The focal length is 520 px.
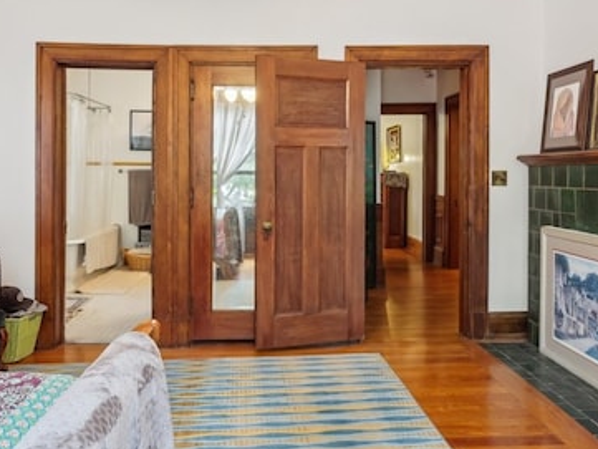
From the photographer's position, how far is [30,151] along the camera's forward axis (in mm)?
3553

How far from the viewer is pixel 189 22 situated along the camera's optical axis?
11.7 ft

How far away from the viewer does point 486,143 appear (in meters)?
3.81

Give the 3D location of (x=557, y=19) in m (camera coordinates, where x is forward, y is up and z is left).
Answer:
(3.56, 1.44, -1.80)

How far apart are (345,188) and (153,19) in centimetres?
182

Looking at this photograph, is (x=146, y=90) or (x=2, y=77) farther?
(x=146, y=90)

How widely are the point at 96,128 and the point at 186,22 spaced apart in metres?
3.03

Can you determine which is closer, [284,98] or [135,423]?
[135,423]

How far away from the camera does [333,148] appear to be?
3.62 metres

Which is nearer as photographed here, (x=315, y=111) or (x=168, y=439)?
(x=168, y=439)

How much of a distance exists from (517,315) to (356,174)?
159 centimetres

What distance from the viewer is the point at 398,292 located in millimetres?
5485

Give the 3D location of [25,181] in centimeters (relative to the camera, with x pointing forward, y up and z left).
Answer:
(357, 31, 192)

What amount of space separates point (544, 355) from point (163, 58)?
3.30 meters

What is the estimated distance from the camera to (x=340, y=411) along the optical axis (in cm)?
273

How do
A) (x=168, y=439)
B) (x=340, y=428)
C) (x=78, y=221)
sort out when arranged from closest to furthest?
1. (x=168, y=439)
2. (x=340, y=428)
3. (x=78, y=221)

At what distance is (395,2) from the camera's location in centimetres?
366

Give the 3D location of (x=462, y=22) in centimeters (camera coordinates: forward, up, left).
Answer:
(372, 148, -120)

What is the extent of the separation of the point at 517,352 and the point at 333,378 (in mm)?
1404

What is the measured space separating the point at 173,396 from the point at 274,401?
550 millimetres

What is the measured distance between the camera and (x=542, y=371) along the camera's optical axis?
3.34 metres

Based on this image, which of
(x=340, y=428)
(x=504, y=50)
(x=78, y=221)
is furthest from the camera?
(x=78, y=221)

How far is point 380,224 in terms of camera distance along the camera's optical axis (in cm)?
565
